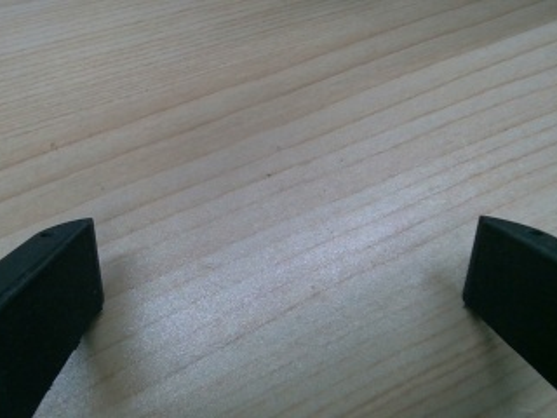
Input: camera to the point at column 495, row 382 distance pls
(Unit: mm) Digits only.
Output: 121
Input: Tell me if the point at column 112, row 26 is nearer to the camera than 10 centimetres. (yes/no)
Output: No.
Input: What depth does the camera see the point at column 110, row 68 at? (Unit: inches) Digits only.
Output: 6.3
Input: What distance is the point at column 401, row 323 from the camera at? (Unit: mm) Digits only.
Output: 126
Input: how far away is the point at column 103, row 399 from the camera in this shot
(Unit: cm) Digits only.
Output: 10.5
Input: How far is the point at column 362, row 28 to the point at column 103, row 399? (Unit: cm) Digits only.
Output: 18.7
